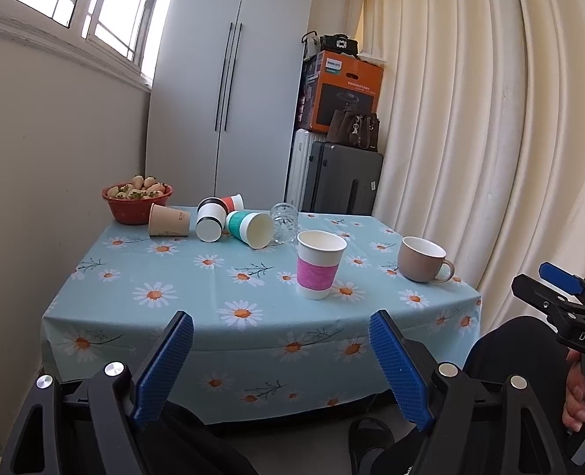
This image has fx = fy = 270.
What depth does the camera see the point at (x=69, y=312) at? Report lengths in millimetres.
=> It's 263 mm away.
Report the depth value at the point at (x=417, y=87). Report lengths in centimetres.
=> Somewhere near 122.5 cm.
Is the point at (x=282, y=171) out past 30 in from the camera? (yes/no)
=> Yes
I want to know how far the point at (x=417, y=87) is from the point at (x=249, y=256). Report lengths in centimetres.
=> 136.0 cm or so.
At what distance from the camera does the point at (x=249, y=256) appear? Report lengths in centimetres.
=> Roughly 51.4 cm from the viewpoint.
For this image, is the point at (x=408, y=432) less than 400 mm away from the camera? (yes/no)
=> No
